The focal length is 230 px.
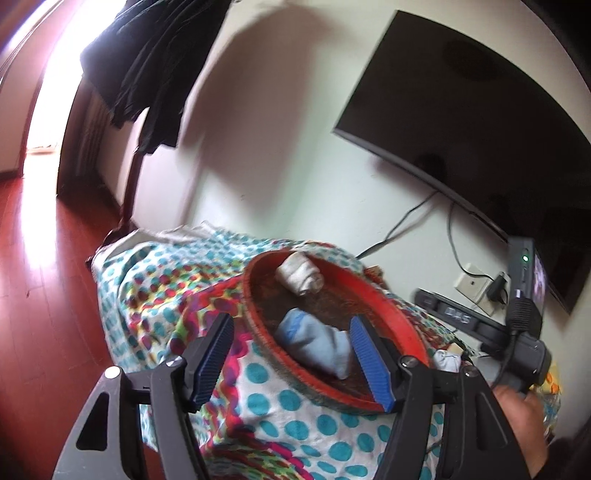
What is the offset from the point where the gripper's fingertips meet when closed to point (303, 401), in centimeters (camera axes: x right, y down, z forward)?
(1.2, 11.4, 6.4)

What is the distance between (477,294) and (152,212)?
4.871 feet

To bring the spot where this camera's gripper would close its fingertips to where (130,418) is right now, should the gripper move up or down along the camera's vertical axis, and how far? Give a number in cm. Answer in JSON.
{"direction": "down", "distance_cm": 2.2}

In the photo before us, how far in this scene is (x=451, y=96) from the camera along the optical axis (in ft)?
1.177

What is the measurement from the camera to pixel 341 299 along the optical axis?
43.2 centimetres

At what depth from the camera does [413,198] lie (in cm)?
55.1

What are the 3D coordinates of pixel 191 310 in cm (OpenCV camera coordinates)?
(-12.3, 6.8, 25.3)

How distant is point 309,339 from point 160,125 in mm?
716

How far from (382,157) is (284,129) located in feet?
1.153

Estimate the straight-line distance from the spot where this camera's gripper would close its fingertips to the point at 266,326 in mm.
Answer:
156

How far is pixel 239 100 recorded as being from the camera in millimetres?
732

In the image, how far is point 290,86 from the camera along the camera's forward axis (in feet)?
2.084

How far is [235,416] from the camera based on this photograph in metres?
0.190

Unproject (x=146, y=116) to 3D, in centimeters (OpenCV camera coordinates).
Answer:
(-46.0, -44.0, 50.9)

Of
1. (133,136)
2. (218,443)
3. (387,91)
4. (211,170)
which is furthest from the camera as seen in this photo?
(133,136)

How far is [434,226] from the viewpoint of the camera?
0.537 meters

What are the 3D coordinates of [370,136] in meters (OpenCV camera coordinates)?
(0.193, -0.293, 0.481)

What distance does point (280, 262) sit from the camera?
0.390m

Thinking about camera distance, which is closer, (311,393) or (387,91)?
(311,393)

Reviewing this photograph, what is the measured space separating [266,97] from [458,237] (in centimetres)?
79.0

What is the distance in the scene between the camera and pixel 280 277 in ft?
1.196

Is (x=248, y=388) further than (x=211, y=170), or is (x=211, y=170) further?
(x=211, y=170)

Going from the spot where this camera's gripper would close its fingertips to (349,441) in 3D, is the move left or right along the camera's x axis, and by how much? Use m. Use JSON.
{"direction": "right", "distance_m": 0.059}

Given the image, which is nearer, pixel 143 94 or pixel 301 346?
pixel 301 346

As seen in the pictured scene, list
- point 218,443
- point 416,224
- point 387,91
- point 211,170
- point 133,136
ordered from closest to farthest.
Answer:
point 218,443 < point 387,91 < point 416,224 < point 211,170 < point 133,136

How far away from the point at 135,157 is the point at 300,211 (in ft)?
2.446

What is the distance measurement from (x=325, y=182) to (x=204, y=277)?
438 millimetres
